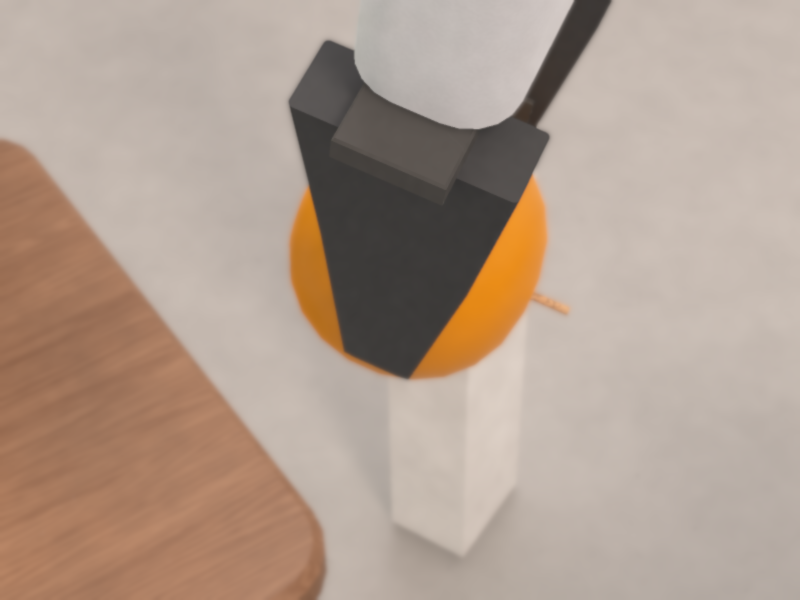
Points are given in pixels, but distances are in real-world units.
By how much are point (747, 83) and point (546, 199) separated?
301 mm

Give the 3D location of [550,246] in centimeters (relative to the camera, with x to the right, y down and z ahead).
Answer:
(15.1, -5.4, 158.6)

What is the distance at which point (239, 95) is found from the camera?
175.8 centimetres

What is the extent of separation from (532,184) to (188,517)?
0.46 m

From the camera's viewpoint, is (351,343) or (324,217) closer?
(324,217)

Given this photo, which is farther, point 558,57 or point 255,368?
point 255,368

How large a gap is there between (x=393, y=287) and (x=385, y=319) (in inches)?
0.69

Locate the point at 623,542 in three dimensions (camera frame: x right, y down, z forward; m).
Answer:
(0.190, 0.206, 1.338)

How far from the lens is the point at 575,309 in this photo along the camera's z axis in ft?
5.01

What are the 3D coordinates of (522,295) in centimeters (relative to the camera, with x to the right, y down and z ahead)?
(3.0, -0.1, 38.6)

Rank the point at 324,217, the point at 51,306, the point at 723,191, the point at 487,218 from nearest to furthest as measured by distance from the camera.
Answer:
the point at 487,218
the point at 324,217
the point at 51,306
the point at 723,191

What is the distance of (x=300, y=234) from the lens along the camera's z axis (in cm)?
38.5

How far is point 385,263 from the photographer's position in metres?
0.33

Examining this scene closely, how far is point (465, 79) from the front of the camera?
25.8cm

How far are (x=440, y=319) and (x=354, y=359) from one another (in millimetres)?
58

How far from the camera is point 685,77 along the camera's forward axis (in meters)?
1.77

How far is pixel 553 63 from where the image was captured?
0.38 meters

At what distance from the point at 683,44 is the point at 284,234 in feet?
1.77

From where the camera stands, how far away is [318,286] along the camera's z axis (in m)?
0.38

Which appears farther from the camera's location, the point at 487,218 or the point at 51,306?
the point at 51,306

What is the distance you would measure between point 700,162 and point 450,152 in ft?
4.72

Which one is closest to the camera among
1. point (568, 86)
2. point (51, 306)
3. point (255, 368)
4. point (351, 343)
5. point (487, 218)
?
point (487, 218)

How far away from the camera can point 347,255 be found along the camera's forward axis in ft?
1.09
